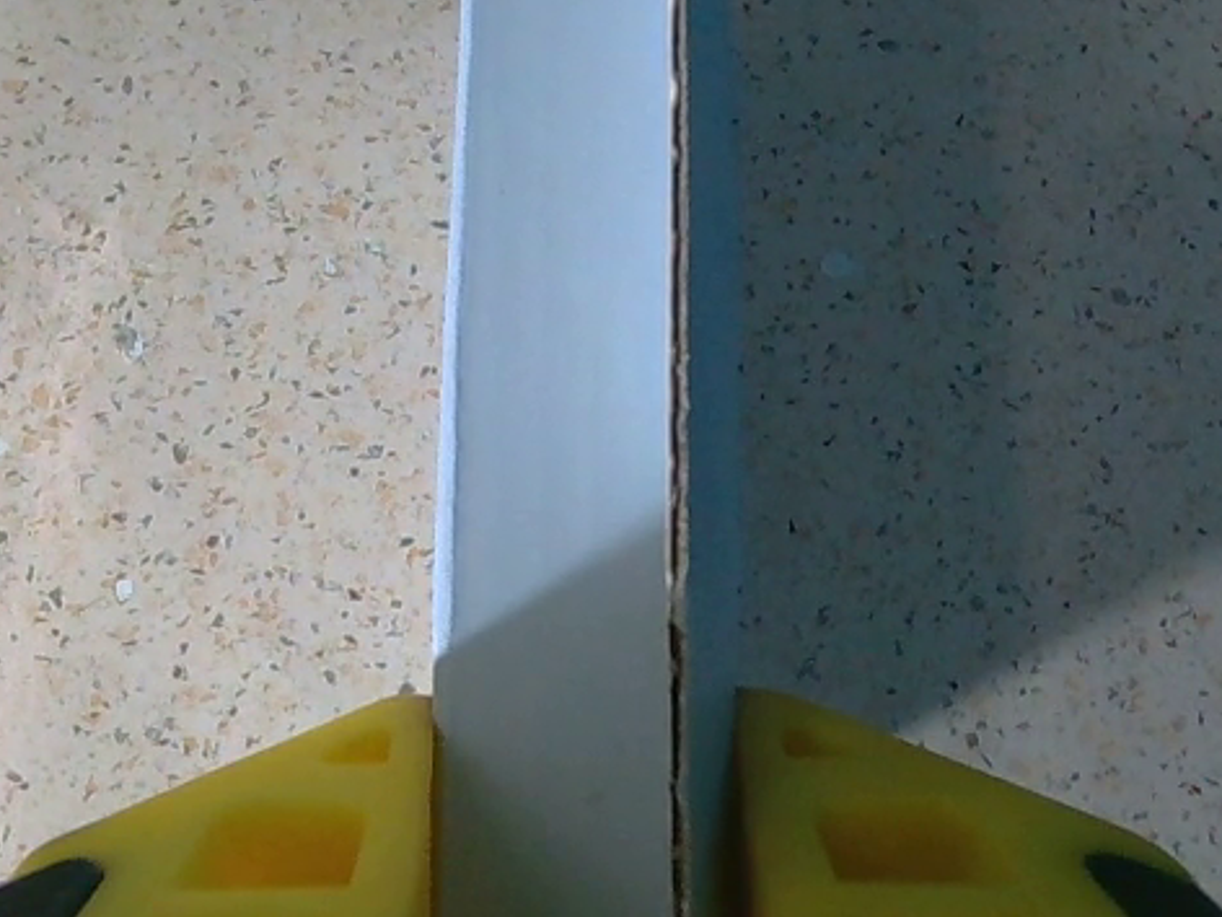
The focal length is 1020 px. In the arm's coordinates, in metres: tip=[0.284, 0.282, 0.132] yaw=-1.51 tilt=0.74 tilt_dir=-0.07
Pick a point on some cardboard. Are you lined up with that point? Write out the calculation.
Cardboard: at (586, 542)
Where the gripper would land, going straight down: (585, 749)
Error right in the picture ≈ -0.002 m
Error up in the picture ≈ 0.017 m
Picture right, in the arm's axes = (cos(yaw), sin(yaw)) = (cos(-1.51), sin(-1.51)) = (0.061, -0.998)
Picture up, in the arm's axes = (-sin(yaw), cos(yaw)) = (0.998, 0.061)
Move = error right * picture right + error up * picture up = -0.002 * (0.061, -0.998) + 0.017 * (0.998, 0.061) = (0.017, 0.003) m
Target = tip + move = (0.284, 0.282) + (0.017, 0.003) = (0.301, 0.285) m
Distance to move = sqrt(0.017^2 + 0.003^2) = 0.017 m
Lined up (within 0.02 m)? 0.017 < 0.02, so yes
